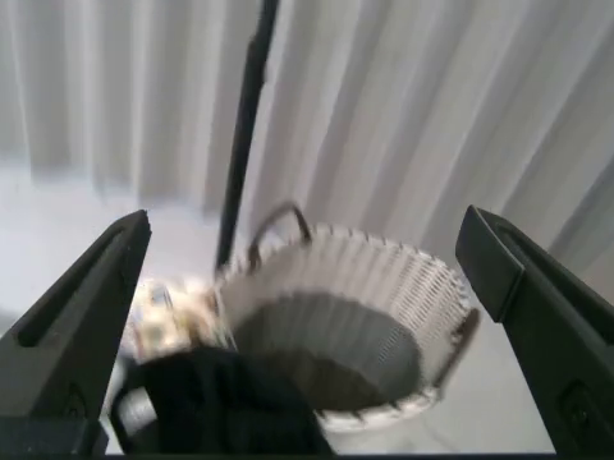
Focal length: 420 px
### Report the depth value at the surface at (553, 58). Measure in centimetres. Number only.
115.6

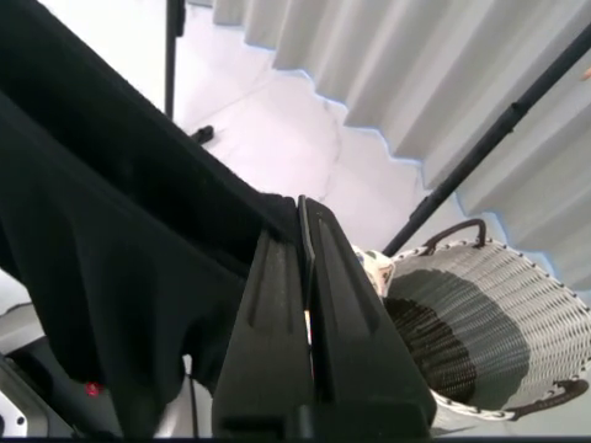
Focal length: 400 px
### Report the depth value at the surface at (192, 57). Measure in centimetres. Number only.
161.2

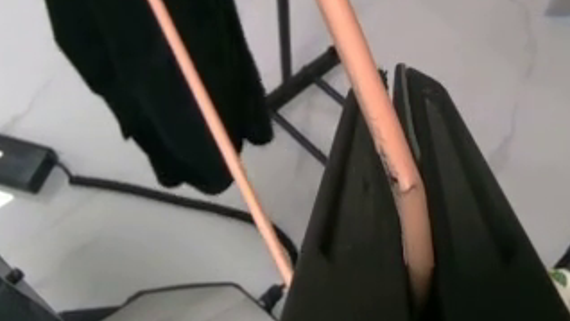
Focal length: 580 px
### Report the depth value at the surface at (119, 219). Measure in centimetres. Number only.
126.4

